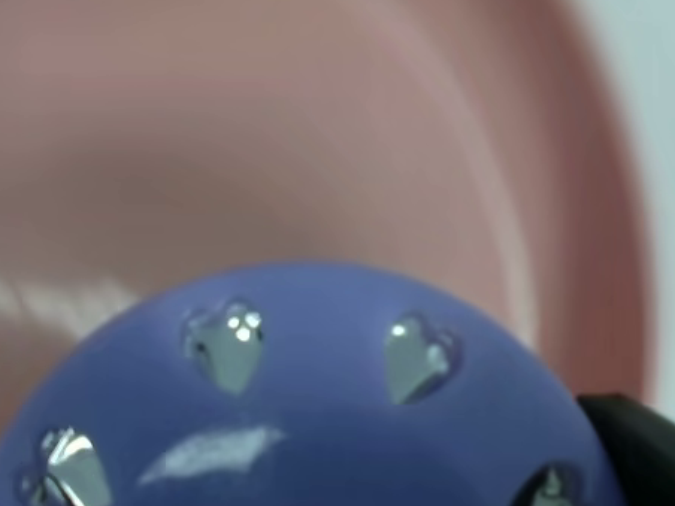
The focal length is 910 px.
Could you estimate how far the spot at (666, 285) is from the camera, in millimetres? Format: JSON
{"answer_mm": 189}
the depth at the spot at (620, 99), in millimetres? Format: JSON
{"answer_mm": 189}
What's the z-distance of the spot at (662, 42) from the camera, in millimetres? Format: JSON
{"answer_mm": 194}
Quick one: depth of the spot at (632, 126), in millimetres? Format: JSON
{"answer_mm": 189}
